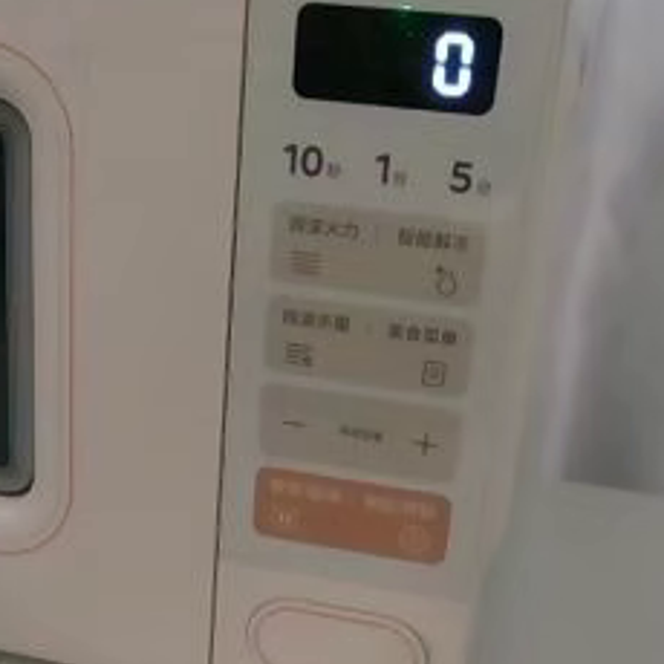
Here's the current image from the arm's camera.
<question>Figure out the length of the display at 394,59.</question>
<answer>Roughly 0.051 m</answer>
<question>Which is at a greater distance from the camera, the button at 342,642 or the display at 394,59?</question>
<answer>The button</answer>
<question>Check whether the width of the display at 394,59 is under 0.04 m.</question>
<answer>Yes</answer>
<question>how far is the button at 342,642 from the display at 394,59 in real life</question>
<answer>Roughly 0.174 m</answer>
